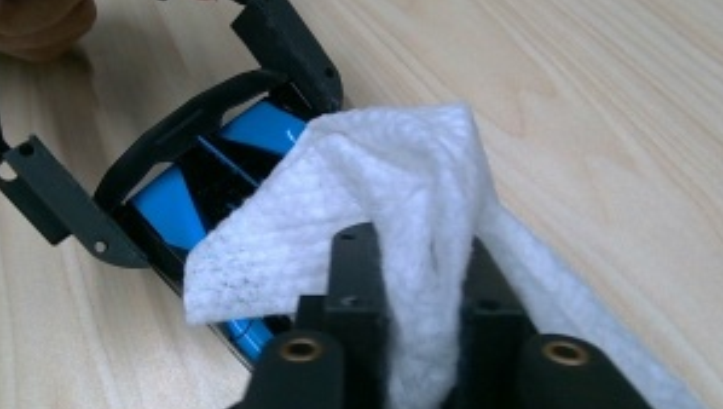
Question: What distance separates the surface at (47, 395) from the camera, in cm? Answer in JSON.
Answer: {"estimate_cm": 14.5}

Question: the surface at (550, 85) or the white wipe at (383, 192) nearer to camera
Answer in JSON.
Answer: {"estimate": "white wipe at (383, 192)"}

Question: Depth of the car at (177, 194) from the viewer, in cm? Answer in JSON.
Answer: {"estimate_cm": 14.5}

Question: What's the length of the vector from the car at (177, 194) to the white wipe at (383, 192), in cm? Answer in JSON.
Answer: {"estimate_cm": 8.0}

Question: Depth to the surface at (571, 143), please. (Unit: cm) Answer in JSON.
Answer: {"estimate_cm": 18.0}

